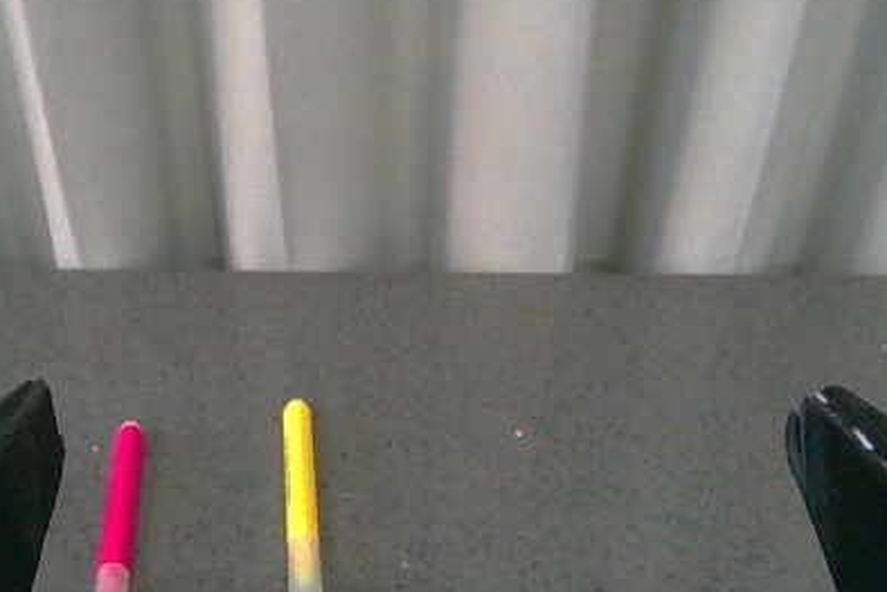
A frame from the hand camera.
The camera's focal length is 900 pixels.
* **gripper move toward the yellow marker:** 1.0 inches left, 11.1 inches down and 8.0 inches forward
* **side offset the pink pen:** 4.5 inches left
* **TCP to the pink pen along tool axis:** 8.8 inches
